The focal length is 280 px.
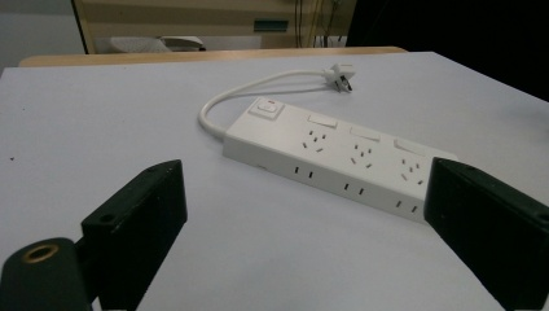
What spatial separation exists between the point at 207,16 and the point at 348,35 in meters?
0.761

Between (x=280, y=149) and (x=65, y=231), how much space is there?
0.162 m

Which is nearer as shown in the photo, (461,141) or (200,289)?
(200,289)

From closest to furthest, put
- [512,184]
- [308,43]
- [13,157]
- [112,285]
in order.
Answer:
[112,285] → [13,157] → [512,184] → [308,43]

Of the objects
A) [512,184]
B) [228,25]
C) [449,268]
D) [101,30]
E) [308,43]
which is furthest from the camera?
[308,43]

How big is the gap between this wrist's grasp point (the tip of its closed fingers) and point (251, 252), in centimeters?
9.7

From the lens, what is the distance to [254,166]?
0.254 m

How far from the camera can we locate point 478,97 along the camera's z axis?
0.480 metres

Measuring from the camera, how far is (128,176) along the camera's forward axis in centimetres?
22.4

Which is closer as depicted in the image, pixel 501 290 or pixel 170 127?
pixel 501 290

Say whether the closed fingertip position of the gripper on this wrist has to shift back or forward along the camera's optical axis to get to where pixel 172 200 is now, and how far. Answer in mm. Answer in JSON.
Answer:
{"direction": "back", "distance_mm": 25}

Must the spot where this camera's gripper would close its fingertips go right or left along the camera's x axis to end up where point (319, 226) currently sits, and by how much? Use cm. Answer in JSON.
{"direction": "right", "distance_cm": 2.4}

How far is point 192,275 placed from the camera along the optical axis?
0.169 m

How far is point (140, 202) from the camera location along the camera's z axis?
7.1 cm

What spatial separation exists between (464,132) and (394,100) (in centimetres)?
10.2

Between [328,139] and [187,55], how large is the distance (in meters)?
0.343

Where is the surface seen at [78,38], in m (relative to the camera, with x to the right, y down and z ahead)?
(-0.780, -0.466, 1.106)

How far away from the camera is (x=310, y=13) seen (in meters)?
1.546

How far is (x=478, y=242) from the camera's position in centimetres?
7.6

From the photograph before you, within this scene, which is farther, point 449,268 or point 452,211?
point 449,268

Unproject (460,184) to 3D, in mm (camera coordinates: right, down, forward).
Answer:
(55, 9, 82)

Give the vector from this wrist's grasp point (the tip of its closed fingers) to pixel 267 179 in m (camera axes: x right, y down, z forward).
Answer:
(-0.016, 0.013, 0.131)

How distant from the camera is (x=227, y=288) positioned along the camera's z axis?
16.6cm

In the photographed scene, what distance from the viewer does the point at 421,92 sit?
0.459 meters

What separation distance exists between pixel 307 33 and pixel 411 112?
4.529ft

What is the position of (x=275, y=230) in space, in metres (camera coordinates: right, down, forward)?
(0.000, 0.054, 0.204)

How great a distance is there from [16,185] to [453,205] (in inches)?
10.55
